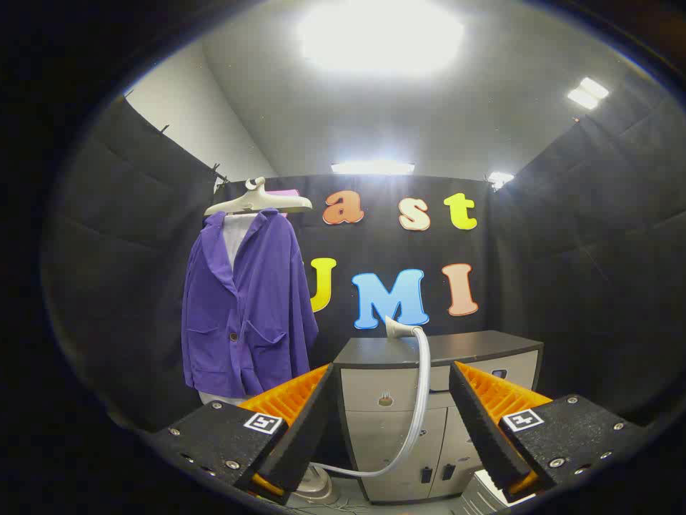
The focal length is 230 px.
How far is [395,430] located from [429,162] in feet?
11.44

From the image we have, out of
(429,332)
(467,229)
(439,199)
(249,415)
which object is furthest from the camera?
(439,199)

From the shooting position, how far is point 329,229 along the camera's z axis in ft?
4.11

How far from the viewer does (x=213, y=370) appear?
48.1 centimetres

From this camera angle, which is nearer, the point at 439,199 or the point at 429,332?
the point at 429,332

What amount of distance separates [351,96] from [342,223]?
1.83m

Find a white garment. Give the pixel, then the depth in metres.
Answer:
(236, 236), 0.640 metres

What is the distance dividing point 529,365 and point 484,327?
647 millimetres

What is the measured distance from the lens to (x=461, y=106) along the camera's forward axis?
1767mm

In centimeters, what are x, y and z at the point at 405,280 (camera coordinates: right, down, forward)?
(30.0, 12.5, 109.9)

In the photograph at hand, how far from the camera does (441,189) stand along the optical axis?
1.30 meters

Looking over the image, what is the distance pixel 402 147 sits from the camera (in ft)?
9.04

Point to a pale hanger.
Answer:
[259,202]

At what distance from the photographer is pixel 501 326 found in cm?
88.0

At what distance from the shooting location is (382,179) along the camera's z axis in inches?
53.82

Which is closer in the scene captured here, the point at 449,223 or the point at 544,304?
the point at 544,304

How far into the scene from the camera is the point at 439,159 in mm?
2856

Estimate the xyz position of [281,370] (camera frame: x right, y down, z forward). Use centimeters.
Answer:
(-16.0, 30.0, 48.8)

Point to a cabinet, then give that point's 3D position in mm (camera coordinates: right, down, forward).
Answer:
[471,347], at (318, 268, 489)

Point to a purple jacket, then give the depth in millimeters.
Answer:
(250,307), 530 millimeters

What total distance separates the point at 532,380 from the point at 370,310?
78.6 cm
